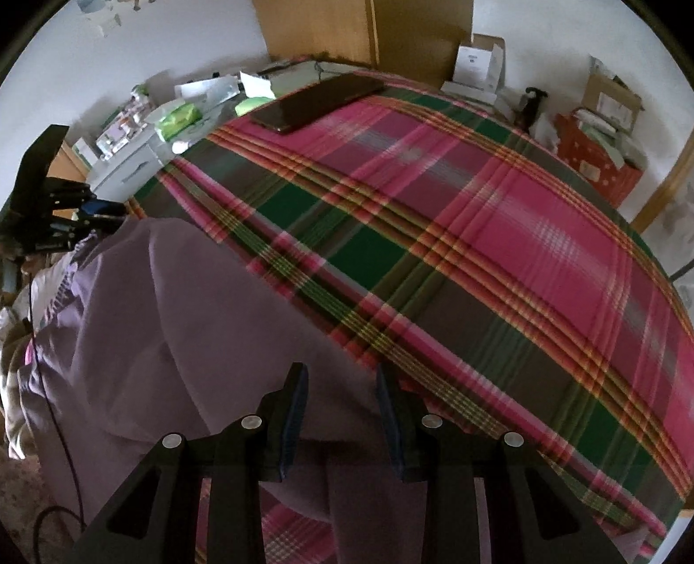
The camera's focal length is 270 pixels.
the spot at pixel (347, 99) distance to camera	0.265m
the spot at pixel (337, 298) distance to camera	0.161m
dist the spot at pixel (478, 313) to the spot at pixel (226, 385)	0.145m
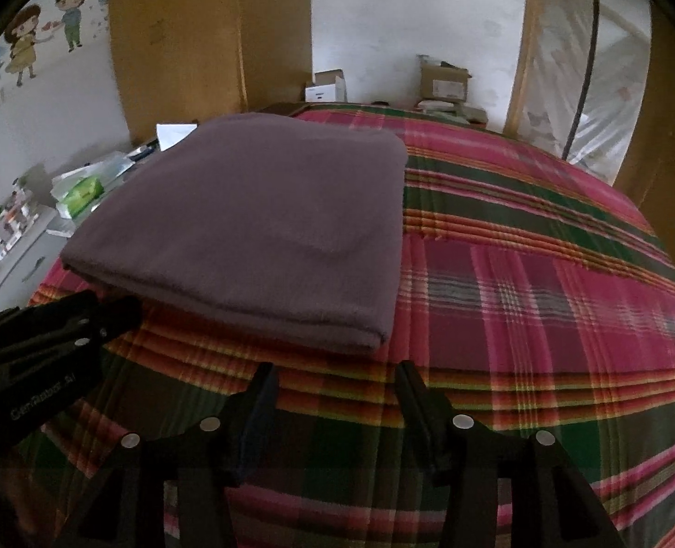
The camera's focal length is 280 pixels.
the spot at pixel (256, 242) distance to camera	0.132m
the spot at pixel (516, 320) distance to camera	0.142m
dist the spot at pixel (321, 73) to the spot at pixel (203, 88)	0.608m
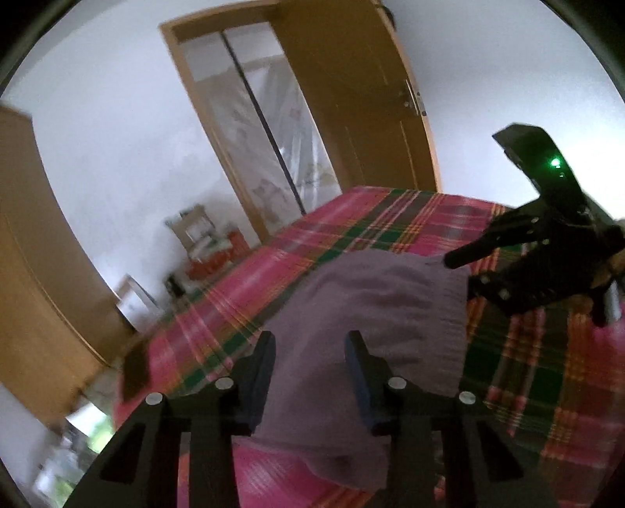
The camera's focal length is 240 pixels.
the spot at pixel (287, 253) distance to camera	0.465m
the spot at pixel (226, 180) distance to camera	1.231m
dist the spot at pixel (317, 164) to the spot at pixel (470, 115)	1.240m
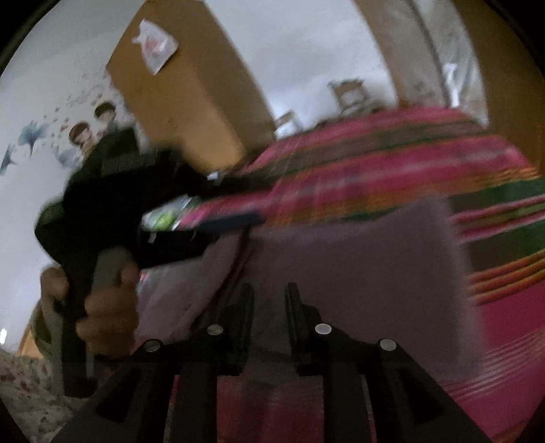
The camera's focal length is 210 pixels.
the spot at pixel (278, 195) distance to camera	0.370m
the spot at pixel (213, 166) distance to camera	1.381m
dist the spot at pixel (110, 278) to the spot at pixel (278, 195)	0.308m
